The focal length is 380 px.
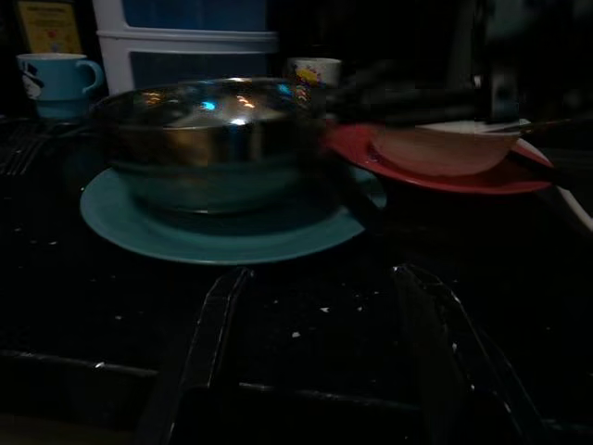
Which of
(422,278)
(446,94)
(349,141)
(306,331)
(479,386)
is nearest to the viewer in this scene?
(479,386)

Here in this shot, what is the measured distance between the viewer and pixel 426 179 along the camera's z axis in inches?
12.75

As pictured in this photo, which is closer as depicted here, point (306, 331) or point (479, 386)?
point (479, 386)

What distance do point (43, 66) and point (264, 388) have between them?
53.0 centimetres

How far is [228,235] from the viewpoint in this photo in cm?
24.5

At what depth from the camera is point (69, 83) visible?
1.636ft

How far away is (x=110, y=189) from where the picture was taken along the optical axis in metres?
0.276

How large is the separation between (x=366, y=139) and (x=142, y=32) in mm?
278

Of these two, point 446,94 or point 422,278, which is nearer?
point 422,278

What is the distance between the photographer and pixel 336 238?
0.224 meters

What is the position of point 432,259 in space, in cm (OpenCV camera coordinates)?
(8.1, 2.4, 23.1)

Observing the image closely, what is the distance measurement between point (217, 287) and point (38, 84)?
54.8cm

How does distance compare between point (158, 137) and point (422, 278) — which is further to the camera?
point (158, 137)

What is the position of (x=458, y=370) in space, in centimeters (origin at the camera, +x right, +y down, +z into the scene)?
(2.9, 2.7, 6.8)

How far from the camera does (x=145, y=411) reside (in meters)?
0.061

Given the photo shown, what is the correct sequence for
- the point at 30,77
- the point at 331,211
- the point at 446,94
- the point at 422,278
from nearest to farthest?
the point at 422,278
the point at 446,94
the point at 331,211
the point at 30,77

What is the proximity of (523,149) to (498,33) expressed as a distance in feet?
0.788

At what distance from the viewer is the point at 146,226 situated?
246 mm

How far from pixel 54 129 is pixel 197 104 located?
23.1 cm

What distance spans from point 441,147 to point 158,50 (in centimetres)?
32.5

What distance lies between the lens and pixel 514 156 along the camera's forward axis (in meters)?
0.353

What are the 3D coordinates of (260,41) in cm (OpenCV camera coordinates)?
(-4.9, -22.1, 46.3)

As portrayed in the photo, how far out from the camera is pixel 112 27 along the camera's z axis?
42.8cm
